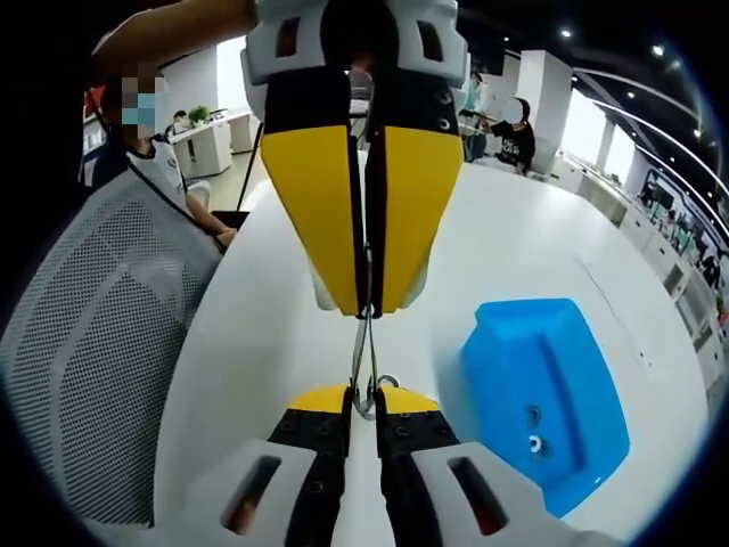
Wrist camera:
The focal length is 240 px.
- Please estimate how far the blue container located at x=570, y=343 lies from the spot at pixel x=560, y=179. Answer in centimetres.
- About 336.6 centimetres.
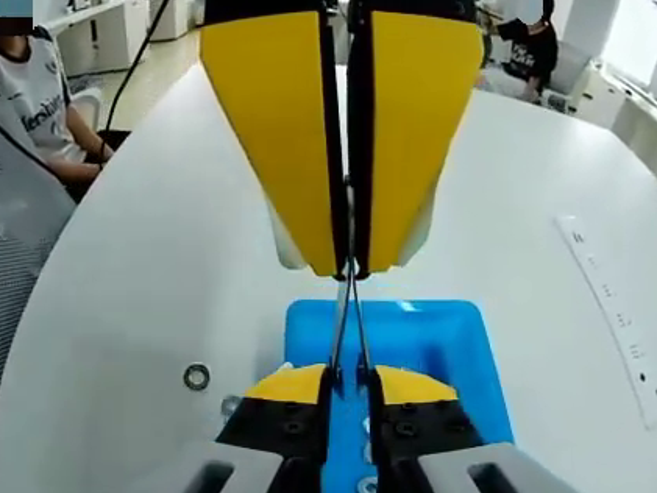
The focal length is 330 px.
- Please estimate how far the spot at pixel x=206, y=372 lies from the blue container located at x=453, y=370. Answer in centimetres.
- About 16.8 centimetres.
